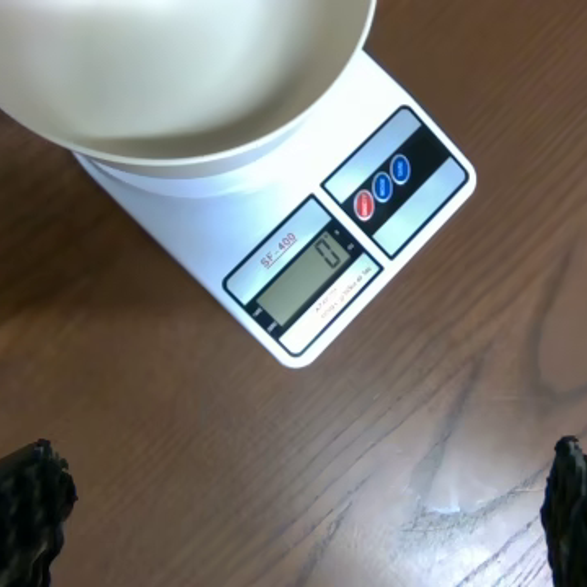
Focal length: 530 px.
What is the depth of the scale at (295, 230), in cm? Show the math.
Physical size ≈ 15.2 cm
Edge pixels: (185, 268), (381, 68)
Size in the image = √((381 - 185)² + (268 - 68)²) = 280 px
Distance from the camera = focal length · physical size / size in the image = 530 · 15.2 / 280 = 28.8 cm
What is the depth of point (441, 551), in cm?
28.1
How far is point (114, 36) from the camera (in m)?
0.25
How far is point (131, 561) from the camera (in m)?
0.26
